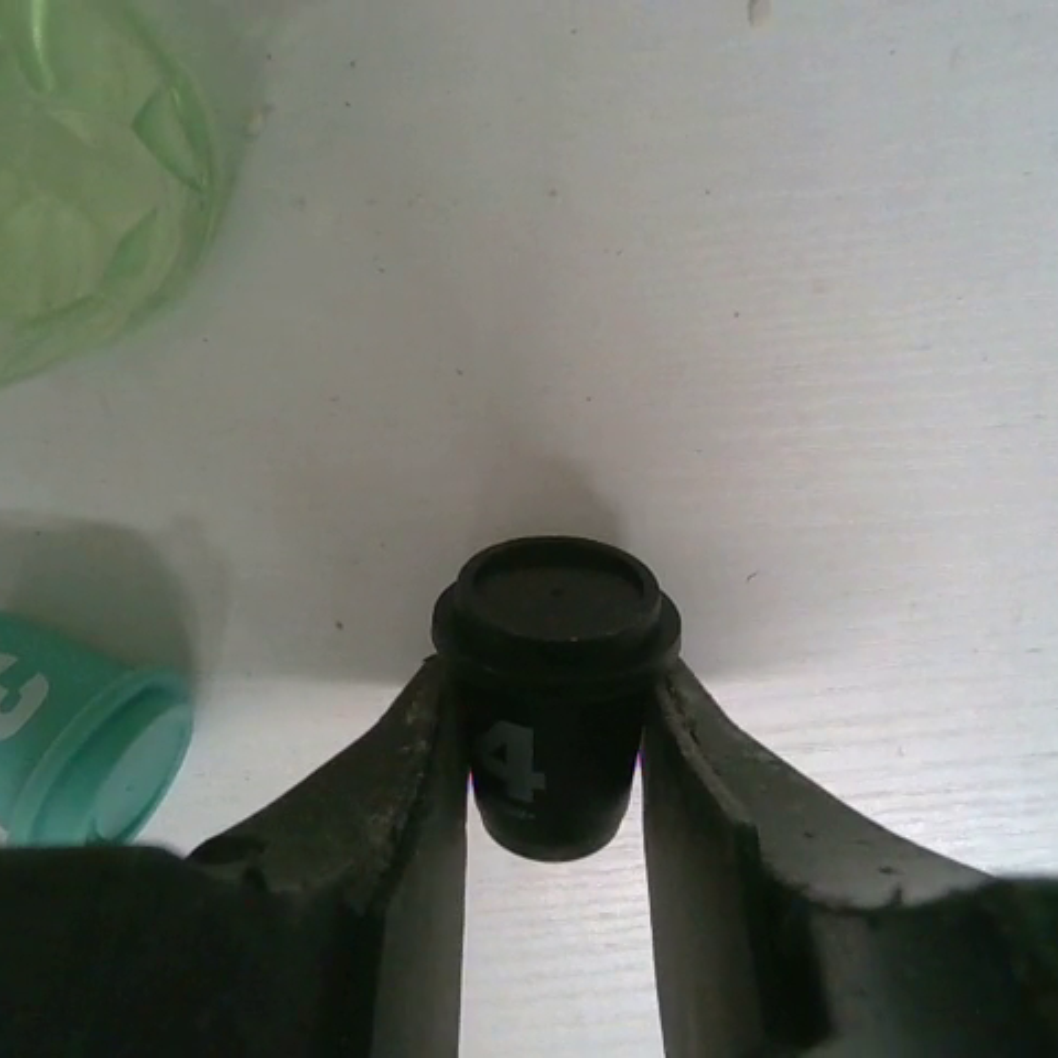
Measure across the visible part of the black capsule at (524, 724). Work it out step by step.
Actual size ≈ 4.9 cm
Edges: (489, 832), (586, 542)
Size in pixels = √((586 − 489)² + (832 − 542)²) = 306 px
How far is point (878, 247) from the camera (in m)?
0.12
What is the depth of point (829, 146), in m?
0.12
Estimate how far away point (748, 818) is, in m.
0.08
